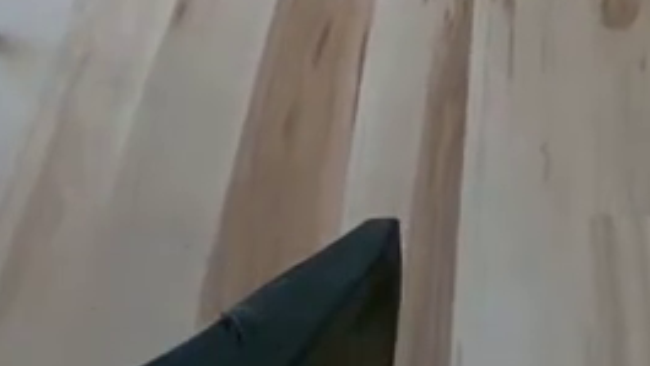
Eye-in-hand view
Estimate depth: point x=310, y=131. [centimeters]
Its depth is about 32.5 cm.
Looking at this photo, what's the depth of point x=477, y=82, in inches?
About 12.8 in from the camera.
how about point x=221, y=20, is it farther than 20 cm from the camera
yes
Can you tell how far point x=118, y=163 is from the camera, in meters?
0.331 m, roughly.
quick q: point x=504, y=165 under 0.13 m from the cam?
no
